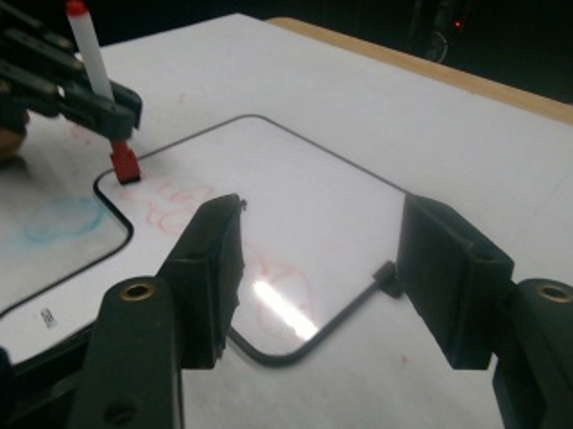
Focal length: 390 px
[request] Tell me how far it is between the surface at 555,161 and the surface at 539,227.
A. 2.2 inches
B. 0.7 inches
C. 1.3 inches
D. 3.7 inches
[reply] D
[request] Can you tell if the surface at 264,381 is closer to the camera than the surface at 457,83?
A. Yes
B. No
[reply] A
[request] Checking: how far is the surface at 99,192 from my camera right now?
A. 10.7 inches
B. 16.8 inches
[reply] A
